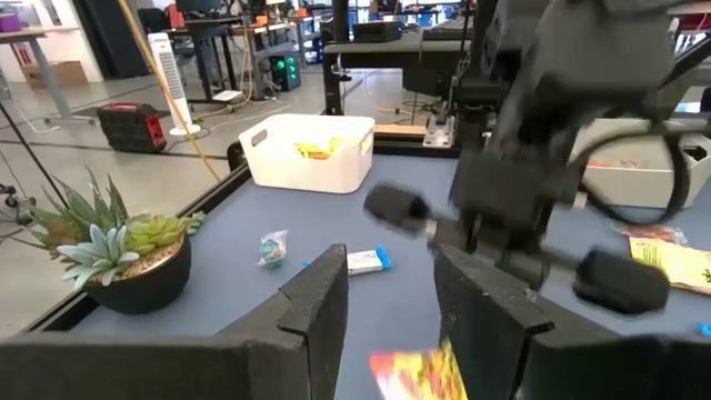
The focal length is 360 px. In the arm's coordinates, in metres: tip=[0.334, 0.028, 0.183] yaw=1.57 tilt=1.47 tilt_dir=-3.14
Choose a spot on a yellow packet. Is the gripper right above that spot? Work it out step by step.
Yellow packet: at (682, 261)
Where the gripper would land: below the image
Gap right in the image ≈ 0.310 m
Gap up in the image ≈ 0.211 m
Image right, in the arm's axes = (cos(yaw), sin(yaw)) = (cos(1.57), sin(1.57)) = (0.001, 1.000)
Image up, in the arm's axes = (-sin(yaw), cos(yaw)) = (-1.000, 0.001)
Move = gap right * image right + gap up * image up = 0.310 * (0.001, 1.000) + 0.211 * (-1.000, 0.001) = (-0.211, 0.310) m
Target = tip + move = (0.334, 0.028) + (-0.211, 0.310) = (0.123, 0.338) m
Length of the move = sqrt((-0.211)^2 + 0.310^2) = 0.375 m
Lined up (within 0.02 m)? 0.375 >= 0.02, so no
